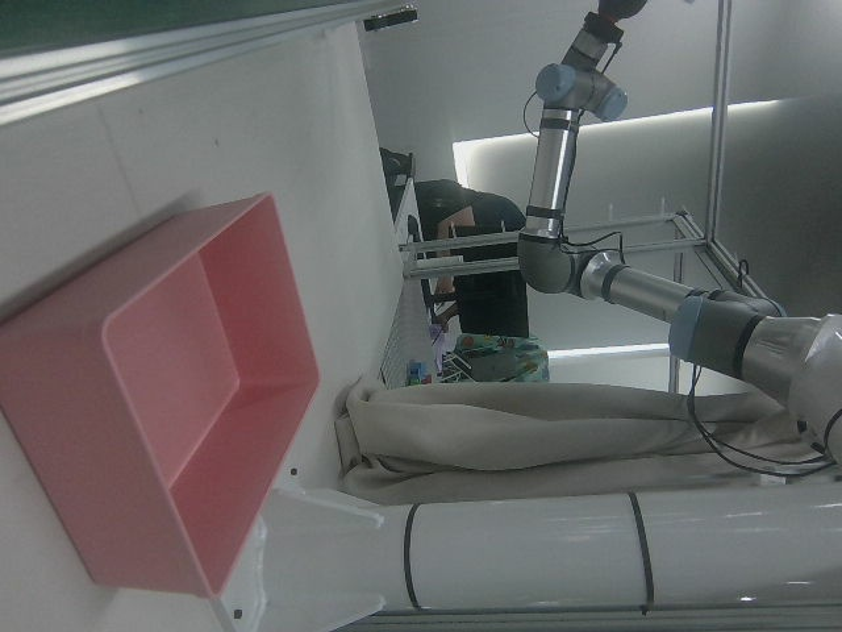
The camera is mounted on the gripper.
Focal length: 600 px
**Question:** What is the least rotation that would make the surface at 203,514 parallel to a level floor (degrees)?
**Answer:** 90

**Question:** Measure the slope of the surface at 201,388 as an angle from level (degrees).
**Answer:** 1

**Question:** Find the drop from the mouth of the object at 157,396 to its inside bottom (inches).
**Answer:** 3.9

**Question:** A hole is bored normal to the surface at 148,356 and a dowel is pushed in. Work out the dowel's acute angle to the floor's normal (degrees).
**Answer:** 0

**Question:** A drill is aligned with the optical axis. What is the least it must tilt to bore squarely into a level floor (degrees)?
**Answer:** 81

